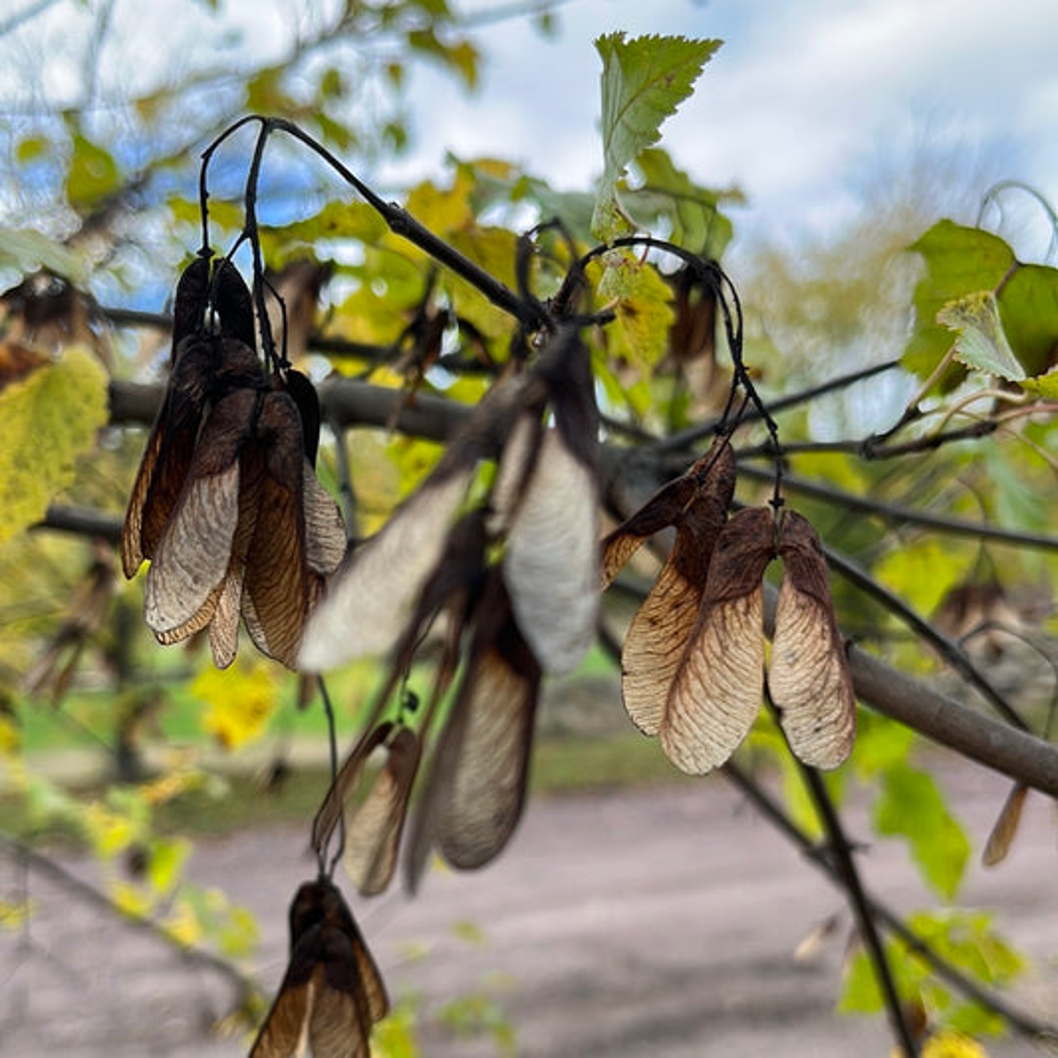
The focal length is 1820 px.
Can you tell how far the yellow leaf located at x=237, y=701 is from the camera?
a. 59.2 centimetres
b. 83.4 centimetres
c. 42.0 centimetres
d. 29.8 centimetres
a. 59.2 centimetres
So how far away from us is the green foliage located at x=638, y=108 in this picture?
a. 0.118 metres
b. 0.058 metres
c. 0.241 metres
c. 0.241 metres
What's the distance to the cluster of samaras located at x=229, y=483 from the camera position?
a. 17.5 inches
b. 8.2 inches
b. 8.2 inches
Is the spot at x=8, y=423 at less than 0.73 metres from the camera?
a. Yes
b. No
a. Yes
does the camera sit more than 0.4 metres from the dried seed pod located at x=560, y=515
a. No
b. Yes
a. No
